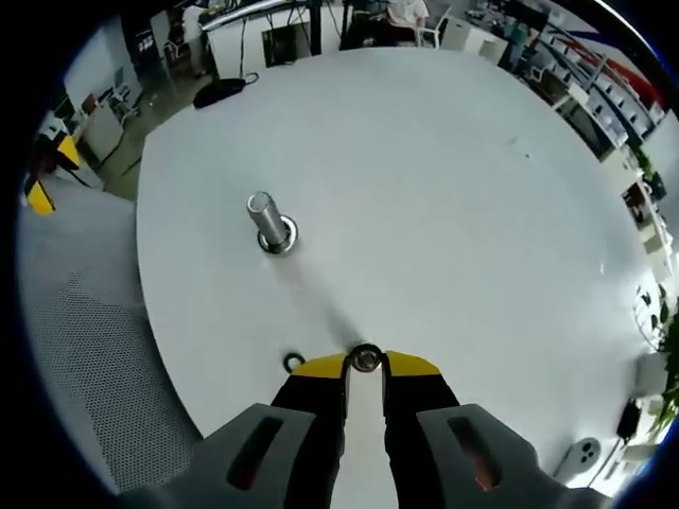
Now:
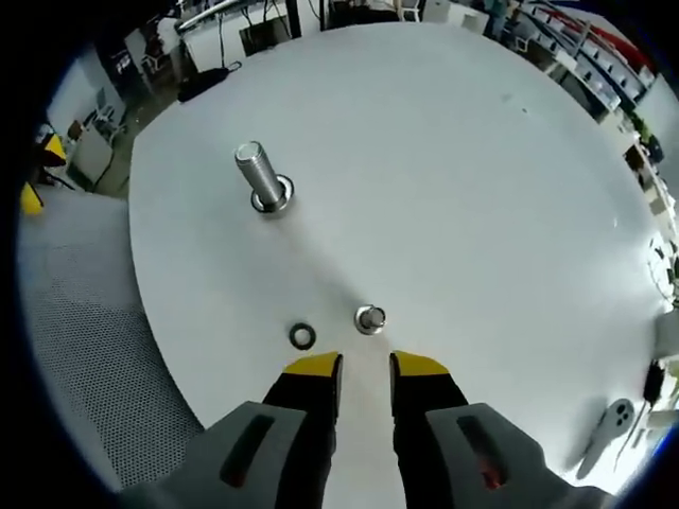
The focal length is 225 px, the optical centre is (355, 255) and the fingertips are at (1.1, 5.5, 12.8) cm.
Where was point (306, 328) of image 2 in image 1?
[298, 358]
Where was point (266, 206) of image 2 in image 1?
[272, 246]
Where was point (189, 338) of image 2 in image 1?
[191, 351]
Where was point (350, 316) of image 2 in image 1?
[340, 350]
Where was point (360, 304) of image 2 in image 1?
[350, 340]
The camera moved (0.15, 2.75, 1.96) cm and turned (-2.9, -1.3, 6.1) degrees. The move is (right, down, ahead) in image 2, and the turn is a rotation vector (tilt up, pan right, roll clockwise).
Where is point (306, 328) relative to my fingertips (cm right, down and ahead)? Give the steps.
In image 1: (298, 358)
Lens distortion: too large to triangulate
Depth by eye ≈ 14.7 cm
Right of the camera ≈ -3.4 cm
Down from the camera ≈ 5.1 cm
From the fingertips = (right, down, depth) − fingertips = (-3.4, 5.1, 14.7) − (1.1, 5.5, 12.8) = (-4.5, -0.4, 1.9) cm
Between the fingers? no
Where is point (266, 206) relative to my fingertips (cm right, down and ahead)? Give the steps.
In image 1: (272, 246)
Lens distortion: too large to triangulate
Depth by eye ≈ 15.9 cm
Right of the camera ≈ -6.8 cm
Down from the camera ≈ -3.7 cm
From the fingertips = (right, down, depth) − fingertips = (-6.8, -3.7, 15.9) − (1.1, 5.5, 12.8) = (-7.9, -9.2, 3.1) cm
Between the fingers? no
